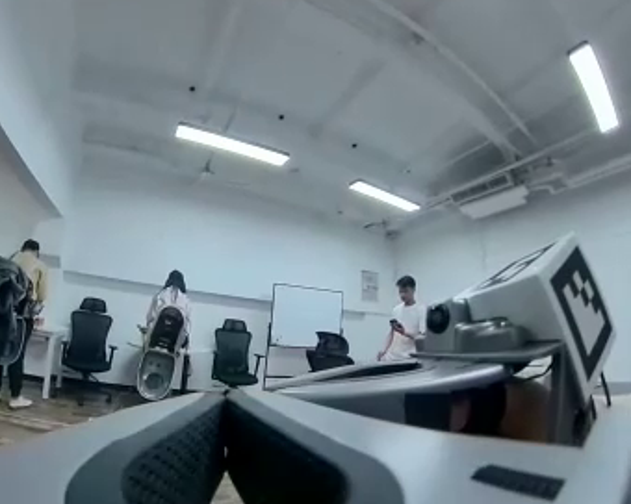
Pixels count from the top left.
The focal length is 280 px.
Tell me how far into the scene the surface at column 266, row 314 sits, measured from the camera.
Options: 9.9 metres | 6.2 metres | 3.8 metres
3.8 metres
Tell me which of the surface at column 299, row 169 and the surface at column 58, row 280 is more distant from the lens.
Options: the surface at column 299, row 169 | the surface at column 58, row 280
the surface at column 299, row 169
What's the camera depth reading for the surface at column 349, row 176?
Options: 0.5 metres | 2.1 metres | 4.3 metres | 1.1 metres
4.3 metres
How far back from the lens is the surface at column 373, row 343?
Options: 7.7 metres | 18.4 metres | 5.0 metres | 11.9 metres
5.0 metres
